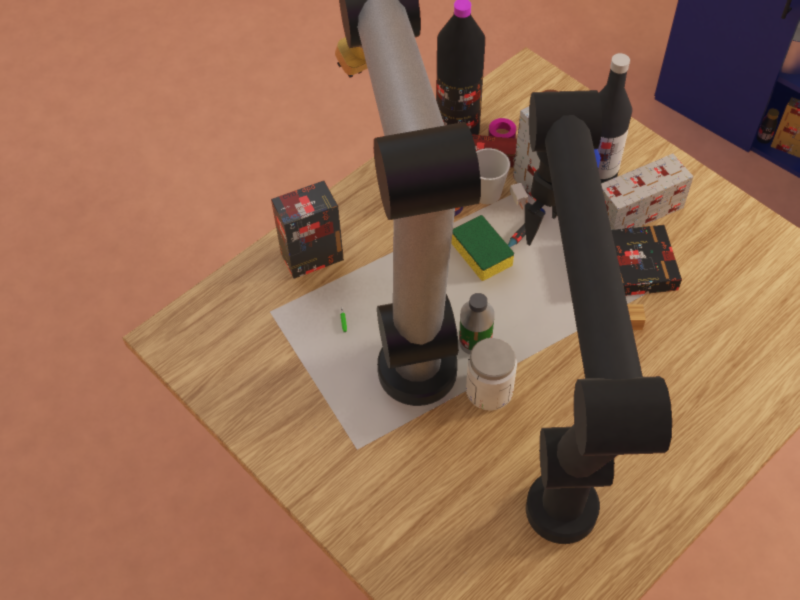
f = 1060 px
the bottle seen at x=460, y=68 depth value:
192 cm
the plug seen at x=519, y=194 vs point x=144, y=138 closest:
The plug seen at x=519, y=194
depth at point x=784, y=469:
257 cm
depth reading for point x=555, y=315:
186 cm
point x=625, y=264 distance from lens:
188 cm
estimated depth of point x=299, y=124:
324 cm
straight-line distance the plug seen at x=519, y=194 to the bottle seen at x=460, y=68:
26 cm
which nearer point x=563, y=175 or point x=381, y=352:
Point x=563, y=175
